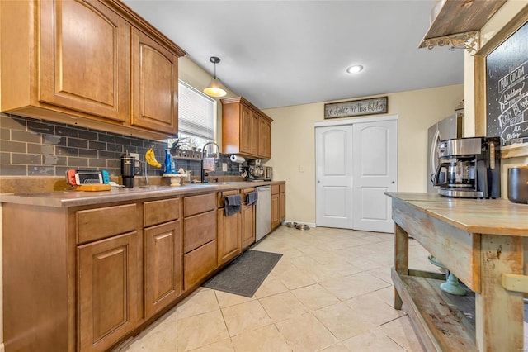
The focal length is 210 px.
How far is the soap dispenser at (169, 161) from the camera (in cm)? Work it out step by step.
Opposite edges: (168, 148), (167, 173)
Actual size ≈ 25.7 cm
Size in the image = √((168 − 167)² + (173 − 148)²) = 25 px
Depth = focal length × actual size ÷ size in the image = 210 × 25.7 ÷ 25 = 215.9 cm
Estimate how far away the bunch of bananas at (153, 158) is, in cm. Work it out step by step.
Opposite edges: (150, 146), (160, 167)
Actual size ≈ 21.4 cm
Size in the image = √((160 − 150)² + (167 − 146)²) = 23 px
Depth = focal length × actual size ÷ size in the image = 210 × 21.4 ÷ 23 = 195.4 cm
